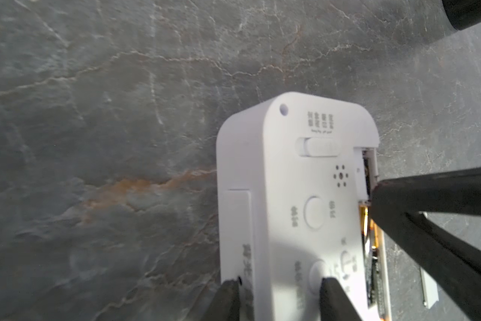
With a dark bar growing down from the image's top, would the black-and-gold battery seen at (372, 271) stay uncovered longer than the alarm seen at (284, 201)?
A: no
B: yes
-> B: yes
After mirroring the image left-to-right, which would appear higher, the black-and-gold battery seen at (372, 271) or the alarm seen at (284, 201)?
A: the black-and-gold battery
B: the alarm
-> B: the alarm
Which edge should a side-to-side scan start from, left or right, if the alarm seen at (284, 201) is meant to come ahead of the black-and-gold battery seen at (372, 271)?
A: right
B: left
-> B: left
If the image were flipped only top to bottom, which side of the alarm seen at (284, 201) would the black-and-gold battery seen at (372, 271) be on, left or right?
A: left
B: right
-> B: right
